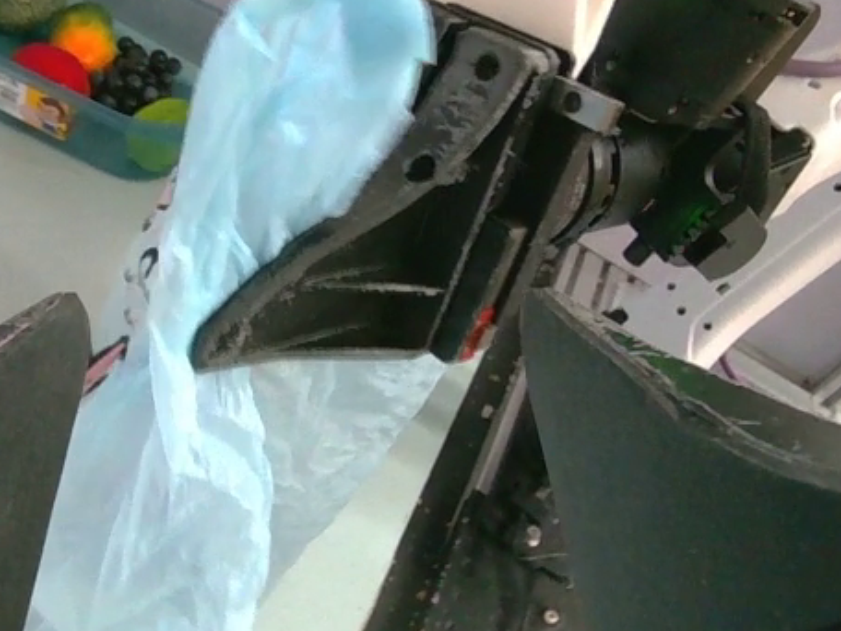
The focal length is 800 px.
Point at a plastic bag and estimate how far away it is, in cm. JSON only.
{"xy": [220, 458], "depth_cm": 21.7}
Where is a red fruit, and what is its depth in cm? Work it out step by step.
Location: (41, 59)
Edges: (19, 48), (90, 80)
Span in pixels = √((90 - 19)² + (80 - 48)²) = 78 px
Actual span ≈ 6.6 cm
Depth = focal length × actual span / span in pixels = 800 × 6.6 / 78 = 67.7 cm
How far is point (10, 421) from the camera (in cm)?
10.9
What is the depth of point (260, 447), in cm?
22.7
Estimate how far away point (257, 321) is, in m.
0.21
